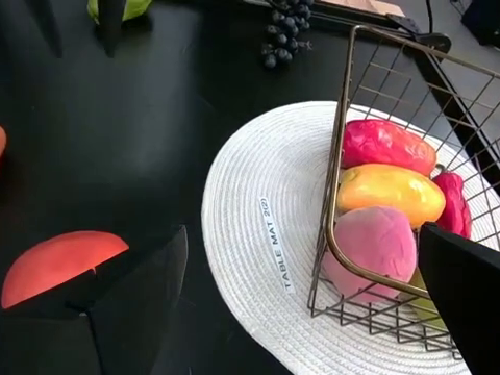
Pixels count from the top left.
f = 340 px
- How close are the fingertips to the peach at (369, 245), distance-wise?
- 6.1 in
- Looking at this frame, should the TCP go left to align with the mango at (389, 193)?
- no
- The mango at (389, 193): still ahead of the fingertips after they advance 4 in in the direction they face?
- yes
